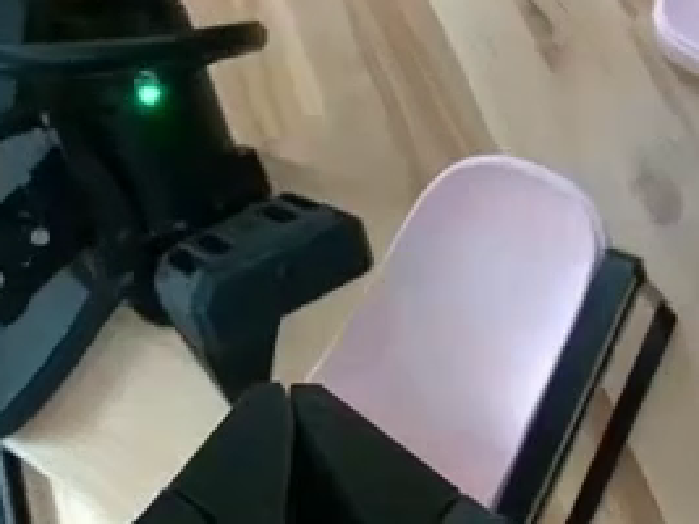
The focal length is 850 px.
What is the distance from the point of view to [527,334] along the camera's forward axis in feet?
1.018

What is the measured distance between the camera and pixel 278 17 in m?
0.602

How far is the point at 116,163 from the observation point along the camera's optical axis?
231mm

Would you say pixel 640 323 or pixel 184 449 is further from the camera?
pixel 640 323

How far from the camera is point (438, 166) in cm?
53.3

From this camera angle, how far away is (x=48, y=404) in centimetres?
43.0

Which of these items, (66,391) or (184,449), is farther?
(66,391)

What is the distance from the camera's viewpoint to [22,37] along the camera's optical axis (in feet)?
0.643

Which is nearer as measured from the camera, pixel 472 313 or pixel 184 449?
pixel 472 313

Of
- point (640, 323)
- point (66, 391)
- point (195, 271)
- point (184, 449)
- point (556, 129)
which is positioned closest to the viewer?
point (195, 271)

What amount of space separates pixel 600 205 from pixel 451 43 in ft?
0.458

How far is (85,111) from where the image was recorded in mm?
223

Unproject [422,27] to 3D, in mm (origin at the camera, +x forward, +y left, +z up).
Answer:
(555, -44, 149)

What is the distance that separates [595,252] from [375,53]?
1.001 feet

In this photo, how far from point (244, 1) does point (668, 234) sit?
333mm

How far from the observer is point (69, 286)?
407 mm

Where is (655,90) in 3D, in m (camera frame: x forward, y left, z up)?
(0.491, -0.164, 0.093)

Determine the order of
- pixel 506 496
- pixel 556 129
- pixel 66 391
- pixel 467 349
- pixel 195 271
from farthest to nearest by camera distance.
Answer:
pixel 556 129 > pixel 66 391 > pixel 467 349 > pixel 506 496 > pixel 195 271

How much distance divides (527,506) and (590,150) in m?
0.268

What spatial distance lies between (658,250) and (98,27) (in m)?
0.348

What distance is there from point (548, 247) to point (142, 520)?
0.858ft

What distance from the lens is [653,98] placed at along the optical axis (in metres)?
0.490

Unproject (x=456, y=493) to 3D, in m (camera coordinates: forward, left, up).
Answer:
(0.076, -0.009, -0.020)
